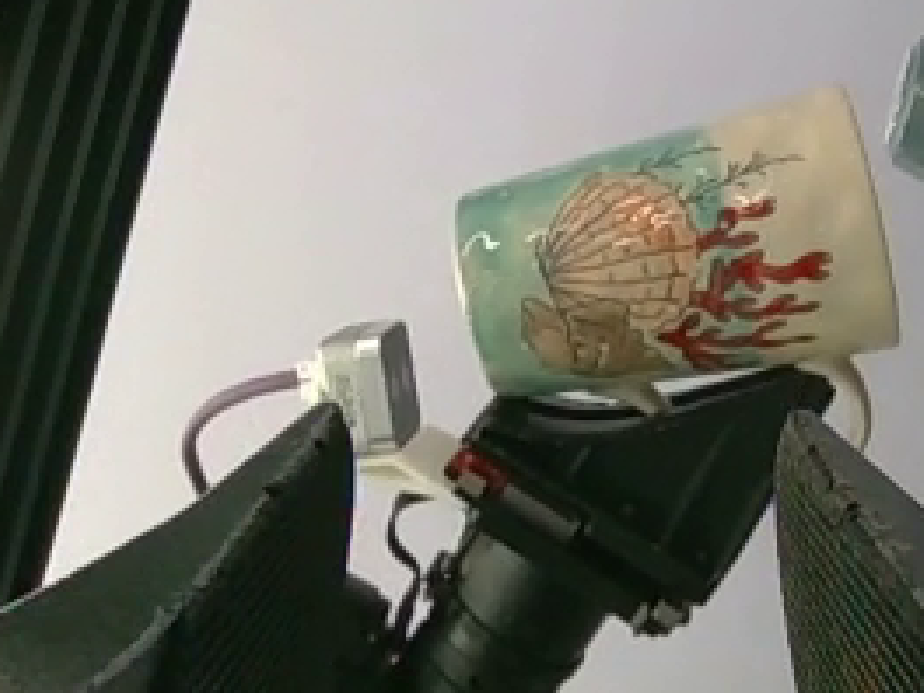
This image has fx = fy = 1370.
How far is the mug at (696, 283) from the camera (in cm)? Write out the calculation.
Real size ≈ 13.9 cm
Edges: (478, 345), (882, 231)
Size in pixels = sqrt((882 - 478)^2 + (345 - 231)^2) = 420 px
Distance = focal length * real size / size in pixels = 1370 * 13.9 / 420 = 45.3 cm
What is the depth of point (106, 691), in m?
0.071
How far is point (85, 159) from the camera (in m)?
2.807
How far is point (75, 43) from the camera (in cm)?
266.0
